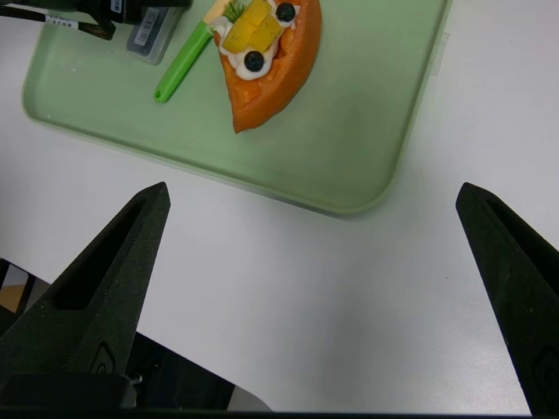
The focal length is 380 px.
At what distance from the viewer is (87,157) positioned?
356 mm

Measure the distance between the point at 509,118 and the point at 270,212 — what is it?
0.170 meters

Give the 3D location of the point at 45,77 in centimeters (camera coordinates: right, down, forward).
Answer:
(-24.3, -13.7, 38.8)

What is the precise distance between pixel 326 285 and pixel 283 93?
137mm

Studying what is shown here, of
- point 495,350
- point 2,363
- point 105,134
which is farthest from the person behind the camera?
point 105,134

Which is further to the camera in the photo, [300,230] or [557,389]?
[300,230]

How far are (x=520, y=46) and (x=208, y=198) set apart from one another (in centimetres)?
24.1

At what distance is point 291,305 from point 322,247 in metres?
0.048

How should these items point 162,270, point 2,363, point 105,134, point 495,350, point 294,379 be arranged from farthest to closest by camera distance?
point 105,134 > point 162,270 > point 294,379 > point 495,350 > point 2,363

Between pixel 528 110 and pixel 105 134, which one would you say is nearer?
pixel 528 110

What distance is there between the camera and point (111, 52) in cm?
36.0

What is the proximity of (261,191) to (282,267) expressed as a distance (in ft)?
0.192

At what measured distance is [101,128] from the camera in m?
0.352

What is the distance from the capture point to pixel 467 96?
0.246 metres

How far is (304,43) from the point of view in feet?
0.835

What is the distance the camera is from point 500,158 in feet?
0.772

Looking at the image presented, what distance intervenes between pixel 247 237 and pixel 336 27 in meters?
0.172

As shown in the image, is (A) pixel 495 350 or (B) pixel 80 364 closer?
(B) pixel 80 364

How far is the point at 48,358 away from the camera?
0.064 m

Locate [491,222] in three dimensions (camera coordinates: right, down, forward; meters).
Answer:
(0.053, 0.003, 0.094)

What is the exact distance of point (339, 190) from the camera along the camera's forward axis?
0.878ft

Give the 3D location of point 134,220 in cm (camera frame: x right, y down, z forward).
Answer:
(-3.9, 0.3, 10.1)

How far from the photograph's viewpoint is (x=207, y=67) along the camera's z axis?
319 millimetres
